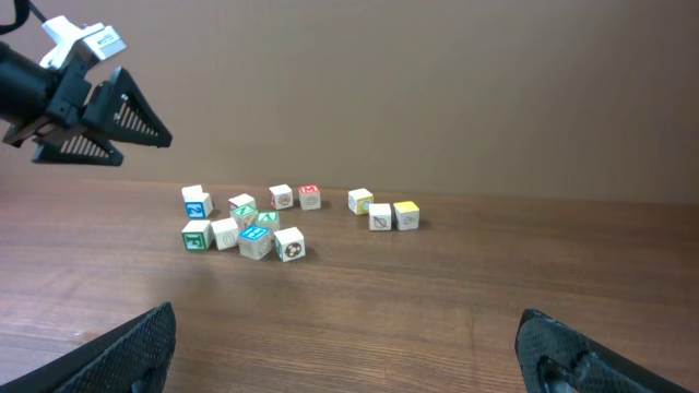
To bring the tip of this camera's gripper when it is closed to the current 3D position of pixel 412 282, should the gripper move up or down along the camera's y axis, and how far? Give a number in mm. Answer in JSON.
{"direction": "down", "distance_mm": 64}

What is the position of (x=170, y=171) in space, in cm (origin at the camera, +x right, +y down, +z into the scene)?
(-34.4, -4.7, 69.3)

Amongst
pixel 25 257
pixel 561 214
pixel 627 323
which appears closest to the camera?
pixel 627 323

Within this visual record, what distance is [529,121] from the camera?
1.821 feet

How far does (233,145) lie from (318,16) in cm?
26.9

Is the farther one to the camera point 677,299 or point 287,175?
point 287,175

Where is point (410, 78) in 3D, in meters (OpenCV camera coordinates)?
(0.101, -0.185, 0.554)

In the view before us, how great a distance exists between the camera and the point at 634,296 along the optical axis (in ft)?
1.230

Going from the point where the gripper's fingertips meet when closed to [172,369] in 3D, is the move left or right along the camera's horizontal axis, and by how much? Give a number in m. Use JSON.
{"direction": "left", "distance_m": 0.151}

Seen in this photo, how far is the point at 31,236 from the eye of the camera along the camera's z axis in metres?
0.516

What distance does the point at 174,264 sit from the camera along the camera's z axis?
17.55 inches

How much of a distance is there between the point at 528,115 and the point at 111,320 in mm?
613

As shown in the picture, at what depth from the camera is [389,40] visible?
1.761 feet

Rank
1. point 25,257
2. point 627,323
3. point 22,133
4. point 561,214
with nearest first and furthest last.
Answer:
point 22,133
point 627,323
point 25,257
point 561,214

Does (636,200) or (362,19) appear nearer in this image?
(362,19)

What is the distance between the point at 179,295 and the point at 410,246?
0.286m

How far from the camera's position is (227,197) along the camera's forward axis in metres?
0.631

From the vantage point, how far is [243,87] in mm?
601

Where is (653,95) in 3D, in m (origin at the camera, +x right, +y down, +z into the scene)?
(0.450, -0.147, 0.513)

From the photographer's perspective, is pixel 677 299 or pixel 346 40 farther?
pixel 346 40

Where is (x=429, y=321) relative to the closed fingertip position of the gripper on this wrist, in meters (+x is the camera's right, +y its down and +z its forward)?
(0.083, 0.089, 0.255)

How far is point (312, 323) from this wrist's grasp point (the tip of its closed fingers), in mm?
273

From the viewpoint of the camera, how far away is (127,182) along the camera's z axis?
0.701m

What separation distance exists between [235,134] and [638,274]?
0.622m

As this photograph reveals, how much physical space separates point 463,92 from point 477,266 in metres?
0.278

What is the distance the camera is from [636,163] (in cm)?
55.5

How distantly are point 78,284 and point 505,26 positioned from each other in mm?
653
